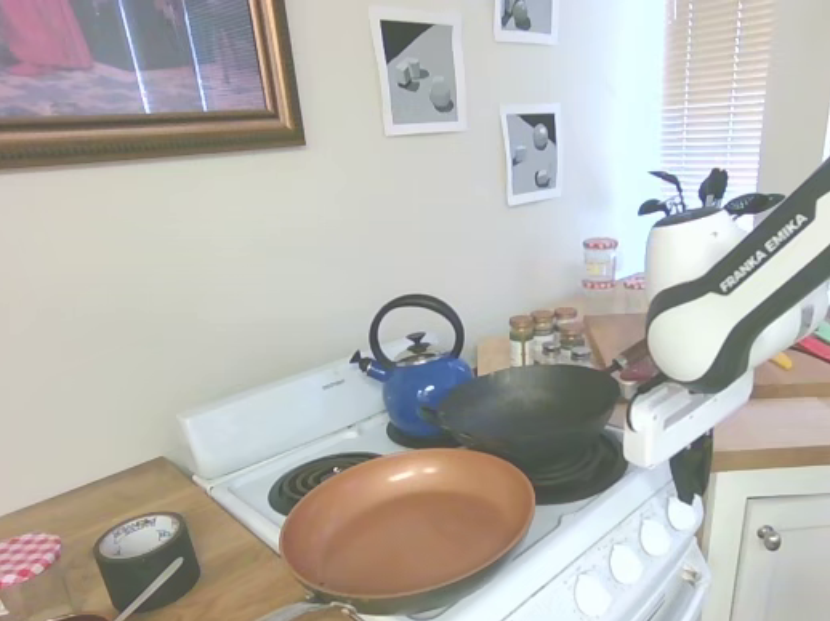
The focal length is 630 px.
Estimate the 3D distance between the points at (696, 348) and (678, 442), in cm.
20.6
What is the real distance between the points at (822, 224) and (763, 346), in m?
0.13
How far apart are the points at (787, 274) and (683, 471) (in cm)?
34.7
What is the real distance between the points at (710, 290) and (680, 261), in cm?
12.2
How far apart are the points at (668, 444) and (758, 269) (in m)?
0.27
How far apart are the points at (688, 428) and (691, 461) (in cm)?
5.8
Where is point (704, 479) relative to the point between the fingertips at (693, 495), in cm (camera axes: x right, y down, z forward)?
0.8, -2.2, -1.6
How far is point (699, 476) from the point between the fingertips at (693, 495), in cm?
2.9
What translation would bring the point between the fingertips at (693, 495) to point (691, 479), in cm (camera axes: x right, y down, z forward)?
-1.4, -2.5, -3.3
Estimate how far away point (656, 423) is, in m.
0.66
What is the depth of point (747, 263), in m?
0.47
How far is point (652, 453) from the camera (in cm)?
66.9
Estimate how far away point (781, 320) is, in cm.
53.0
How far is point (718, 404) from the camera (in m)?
0.72
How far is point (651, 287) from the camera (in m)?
0.65
